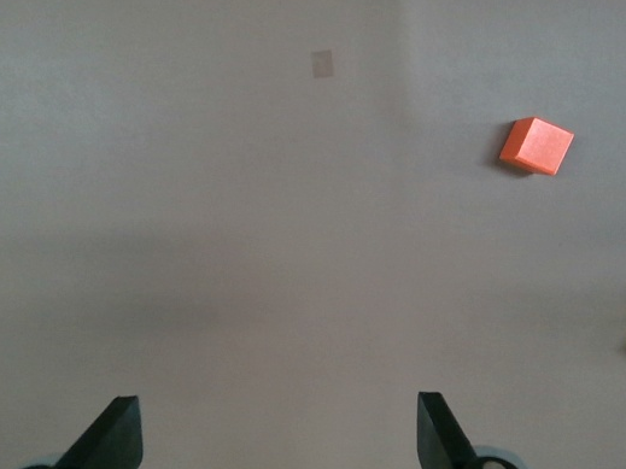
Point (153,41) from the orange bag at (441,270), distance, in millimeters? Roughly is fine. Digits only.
not in frame
